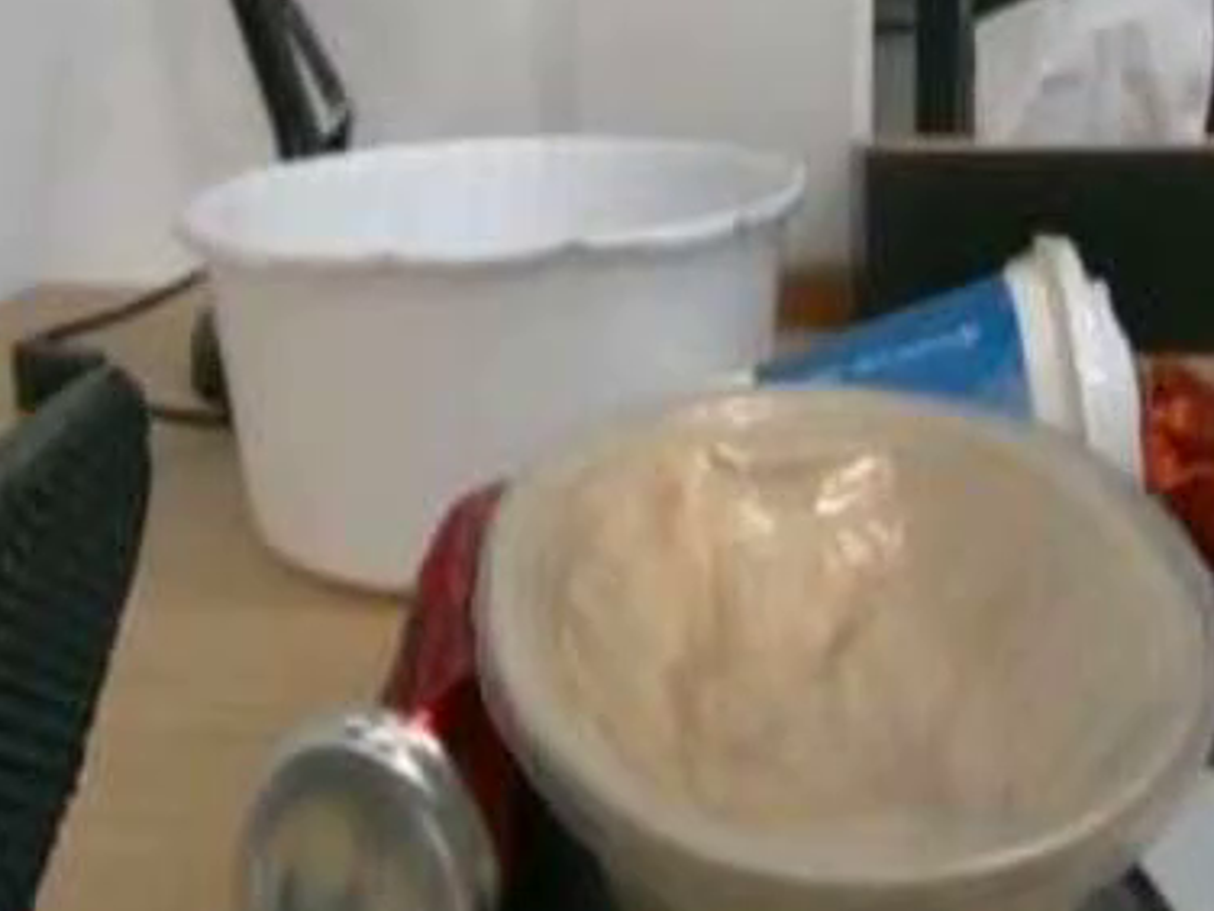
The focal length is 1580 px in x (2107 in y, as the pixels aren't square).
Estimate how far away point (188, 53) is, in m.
0.901
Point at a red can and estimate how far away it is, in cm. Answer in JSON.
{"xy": [382, 828], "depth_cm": 29.0}
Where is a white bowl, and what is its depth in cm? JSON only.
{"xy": [434, 311], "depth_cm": 47.0}
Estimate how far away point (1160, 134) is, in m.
0.787
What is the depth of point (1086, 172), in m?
0.745
